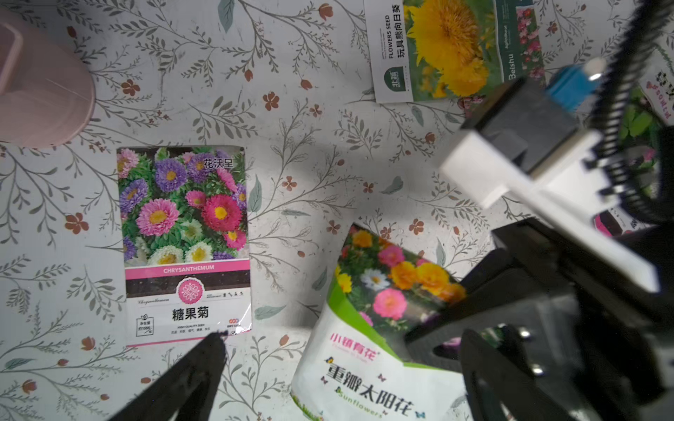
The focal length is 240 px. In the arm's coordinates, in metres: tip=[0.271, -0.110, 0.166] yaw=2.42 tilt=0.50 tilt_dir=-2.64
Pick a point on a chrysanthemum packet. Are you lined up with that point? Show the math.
Chrysanthemum packet: pixel (181, 186)
Where the gripper would land: (309, 262)
Error right in the image ~ -0.123 m
Error up in the image ~ 0.072 m
Image right, in the arm's axes = (cos(yaw), sin(yaw)) = (cos(2.42), sin(2.42)) = (-0.751, 0.661)
Image up, in the arm's axes = (-sin(yaw), cos(yaw)) = (-0.661, -0.751)
Move = error right * image right + error up * image up = -0.123 * (-0.751, 0.661) + 0.072 * (-0.661, -0.751) = (0.045, -0.135) m
Target = tip + move = (0.271, -0.110) + (0.045, -0.135) = (0.316, -0.245) m
Distance to move = sqrt(0.045**2 + (-0.135)**2) = 0.142 m
Lined up (within 0.02 m)? 0.142 >= 0.02, so no
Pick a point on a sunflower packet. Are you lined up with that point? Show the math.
Sunflower packet: pixel (448, 48)
Where the gripper would land: (309, 262)
Error right in the image ~ 0.155 m
Error up in the image ~ 0.219 m
Image right, in the arm's axes = (cos(yaw), sin(yaw)) = (cos(2.42), sin(2.42)) = (-0.751, 0.661)
Image up, in the arm's axes = (-sin(yaw), cos(yaw)) = (-0.661, -0.751)
Move = error right * image right + error up * image up = 0.155 * (-0.751, 0.661) + 0.219 * (-0.661, -0.751) = (-0.261, -0.062) m
Target = tip + move = (0.271, -0.110) + (-0.261, -0.062) = (0.010, -0.172) m
Distance to move = sqrt((-0.261)**2 + (-0.062)**2) = 0.268 m
Lined up (within 0.02 m)? 0.268 >= 0.02, so no
